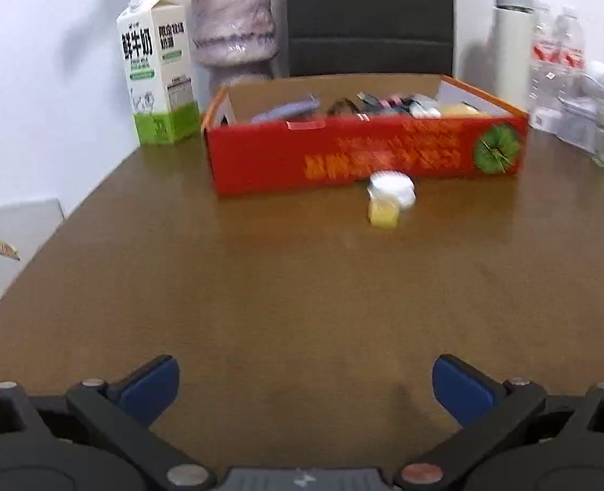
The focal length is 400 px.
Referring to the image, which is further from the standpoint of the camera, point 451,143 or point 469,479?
point 451,143

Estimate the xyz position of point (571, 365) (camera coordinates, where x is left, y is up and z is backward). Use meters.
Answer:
(-0.155, -0.067, -0.185)

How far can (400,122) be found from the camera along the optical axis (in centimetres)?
34.7

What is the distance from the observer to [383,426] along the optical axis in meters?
0.17

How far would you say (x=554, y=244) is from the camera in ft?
0.94

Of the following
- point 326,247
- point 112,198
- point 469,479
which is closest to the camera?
point 469,479

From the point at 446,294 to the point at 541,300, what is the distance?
0.07 meters

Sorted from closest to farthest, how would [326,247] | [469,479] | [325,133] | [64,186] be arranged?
[469,479]
[326,247]
[325,133]
[64,186]

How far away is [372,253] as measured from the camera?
0.29 meters

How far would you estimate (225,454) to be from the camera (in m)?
0.16

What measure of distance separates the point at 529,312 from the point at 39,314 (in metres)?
0.34

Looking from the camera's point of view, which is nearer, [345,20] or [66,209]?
[345,20]

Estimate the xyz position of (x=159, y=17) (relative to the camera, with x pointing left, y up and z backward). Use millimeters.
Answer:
(192, 309, -454)

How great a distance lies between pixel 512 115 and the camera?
1.156 ft

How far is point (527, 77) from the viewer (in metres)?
0.51

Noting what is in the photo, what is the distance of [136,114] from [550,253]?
0.55 m

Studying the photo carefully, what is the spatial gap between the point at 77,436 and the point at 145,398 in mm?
31

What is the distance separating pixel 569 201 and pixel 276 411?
1.171 ft

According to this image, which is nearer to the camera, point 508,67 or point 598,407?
point 598,407

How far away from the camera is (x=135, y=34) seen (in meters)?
0.46

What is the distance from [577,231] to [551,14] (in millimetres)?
548

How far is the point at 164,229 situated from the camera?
1.115ft

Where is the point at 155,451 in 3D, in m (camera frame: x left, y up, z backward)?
(0.027, -0.038, -0.064)
